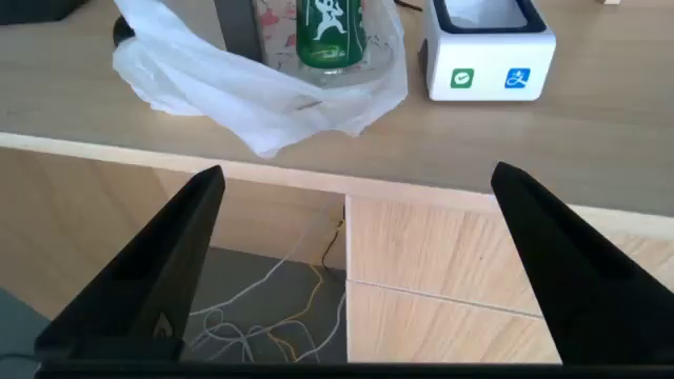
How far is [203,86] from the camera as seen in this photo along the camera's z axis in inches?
8.88

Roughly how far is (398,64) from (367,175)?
97mm

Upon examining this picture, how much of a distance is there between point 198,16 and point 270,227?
35.92 inches

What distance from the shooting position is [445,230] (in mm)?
274

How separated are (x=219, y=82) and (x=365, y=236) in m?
0.169

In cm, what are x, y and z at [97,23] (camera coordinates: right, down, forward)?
(-37.9, -26.1, 54.0)

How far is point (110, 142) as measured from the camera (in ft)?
1.016

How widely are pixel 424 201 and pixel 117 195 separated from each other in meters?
1.031

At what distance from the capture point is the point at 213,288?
125.8 cm

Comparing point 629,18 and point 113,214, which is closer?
point 629,18

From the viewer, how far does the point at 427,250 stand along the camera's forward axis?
0.296m

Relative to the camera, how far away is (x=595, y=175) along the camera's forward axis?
0.827 feet

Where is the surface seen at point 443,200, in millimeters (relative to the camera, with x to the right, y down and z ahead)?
(78, 9, 251)

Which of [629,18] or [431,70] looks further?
[629,18]

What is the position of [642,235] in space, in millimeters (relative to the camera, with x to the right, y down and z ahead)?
(213, 33, 239)

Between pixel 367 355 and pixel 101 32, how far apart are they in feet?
2.049

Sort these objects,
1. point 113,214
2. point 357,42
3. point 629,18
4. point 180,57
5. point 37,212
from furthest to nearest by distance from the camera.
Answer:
point 113,214
point 37,212
point 629,18
point 357,42
point 180,57

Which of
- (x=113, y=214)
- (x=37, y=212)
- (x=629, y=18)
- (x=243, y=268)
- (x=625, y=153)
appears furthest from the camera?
(x=243, y=268)

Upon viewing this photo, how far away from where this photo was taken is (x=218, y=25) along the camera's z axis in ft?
1.153

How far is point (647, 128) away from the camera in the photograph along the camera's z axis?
0.287 m

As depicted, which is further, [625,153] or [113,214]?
[113,214]

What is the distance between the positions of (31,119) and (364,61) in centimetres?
34.1

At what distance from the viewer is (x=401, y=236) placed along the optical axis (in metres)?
0.290
